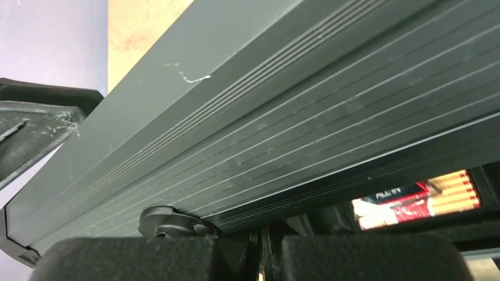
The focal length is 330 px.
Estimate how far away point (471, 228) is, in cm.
20.8
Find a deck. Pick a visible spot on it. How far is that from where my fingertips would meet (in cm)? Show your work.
Where the fingertips would meet: at (260, 203), depth ~ 14.6 cm
Deck: at (418, 197), depth ~ 23.8 cm
Ahead = object depth - fingertip depth = 23.8 - 14.6 = 9.2 cm
Right of the fingertips ~ 11.5 cm
Down from the fingertips ~ 1.9 cm
Straight-line distance = sqrt(ahead**2 + right**2 + down**2) = sqrt(9.2**2 + 11.5**2 + 1.9**2) = 14.8 cm
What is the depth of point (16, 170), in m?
0.209
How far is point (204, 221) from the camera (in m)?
0.104
